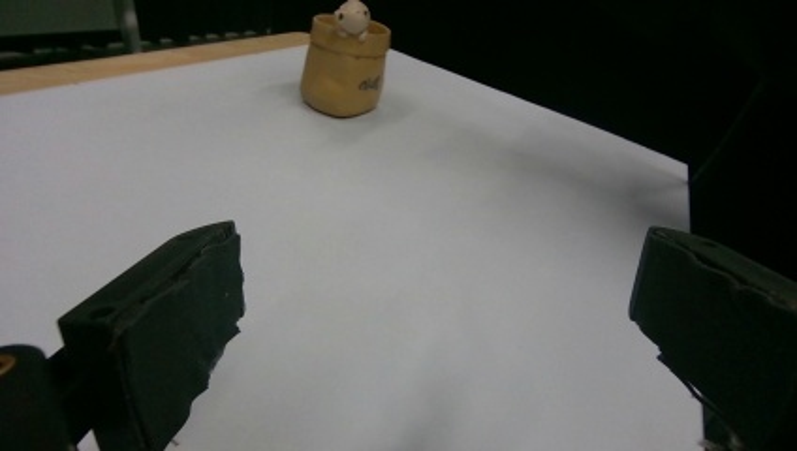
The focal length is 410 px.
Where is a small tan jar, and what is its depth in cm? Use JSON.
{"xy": [344, 62], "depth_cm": 36.8}
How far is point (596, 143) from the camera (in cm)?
48.3
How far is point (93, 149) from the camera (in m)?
0.279
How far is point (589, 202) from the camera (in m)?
0.365
